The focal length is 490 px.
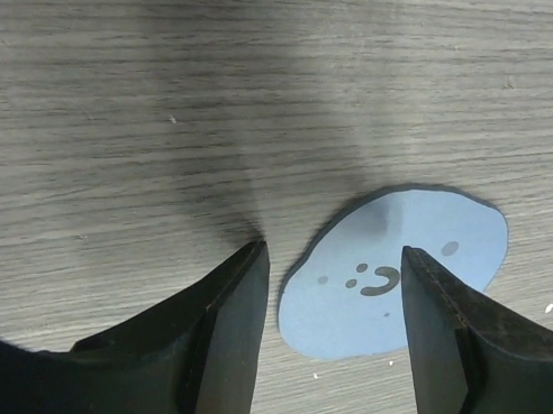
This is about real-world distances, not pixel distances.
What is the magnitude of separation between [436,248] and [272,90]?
8.6 centimetres

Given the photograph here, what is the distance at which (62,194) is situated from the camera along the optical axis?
0.128 meters

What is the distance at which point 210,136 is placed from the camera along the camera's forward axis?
12.6cm

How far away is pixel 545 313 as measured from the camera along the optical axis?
218 millimetres

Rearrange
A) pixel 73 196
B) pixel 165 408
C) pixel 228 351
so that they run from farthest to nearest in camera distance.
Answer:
pixel 73 196 > pixel 228 351 > pixel 165 408

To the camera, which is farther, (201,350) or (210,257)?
(210,257)

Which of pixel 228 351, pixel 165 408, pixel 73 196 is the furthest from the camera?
pixel 73 196

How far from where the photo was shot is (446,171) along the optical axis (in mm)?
149

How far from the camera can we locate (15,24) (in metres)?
0.102

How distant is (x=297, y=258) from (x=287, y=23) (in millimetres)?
76

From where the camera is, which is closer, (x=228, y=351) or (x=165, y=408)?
(x=165, y=408)

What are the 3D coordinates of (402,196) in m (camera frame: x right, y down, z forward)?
(0.040, -0.003, 0.151)

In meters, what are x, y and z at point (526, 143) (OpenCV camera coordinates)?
(0.082, -0.021, 0.150)

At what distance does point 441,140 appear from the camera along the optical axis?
14.2cm

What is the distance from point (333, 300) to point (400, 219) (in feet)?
0.128

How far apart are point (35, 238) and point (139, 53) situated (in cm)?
5.8

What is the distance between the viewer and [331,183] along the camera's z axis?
0.468ft

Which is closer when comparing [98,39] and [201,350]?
[201,350]

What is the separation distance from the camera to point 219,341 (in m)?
0.090

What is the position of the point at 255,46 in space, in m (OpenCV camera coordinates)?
(-0.005, -0.038, 0.114)

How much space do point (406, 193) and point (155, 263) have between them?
0.079 metres

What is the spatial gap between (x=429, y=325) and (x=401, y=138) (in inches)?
2.43

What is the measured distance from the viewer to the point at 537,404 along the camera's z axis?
0.158 feet
